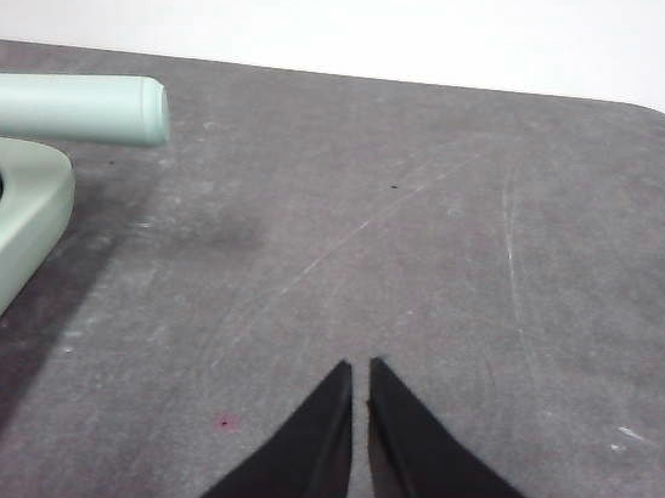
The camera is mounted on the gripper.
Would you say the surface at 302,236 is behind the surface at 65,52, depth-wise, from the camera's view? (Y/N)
N.
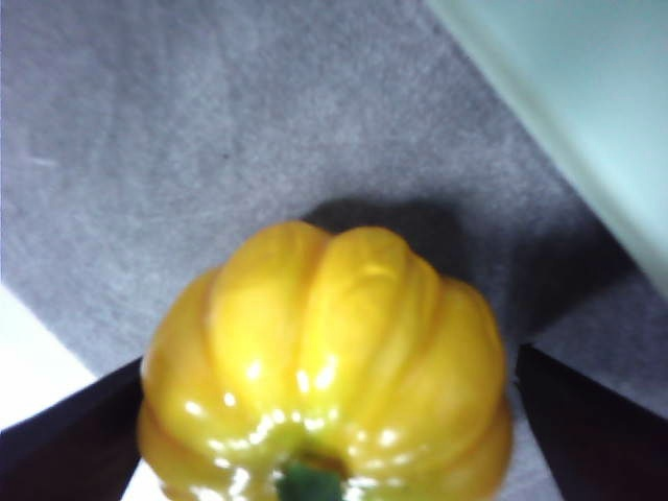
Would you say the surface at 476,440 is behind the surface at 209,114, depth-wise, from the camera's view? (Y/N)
N.
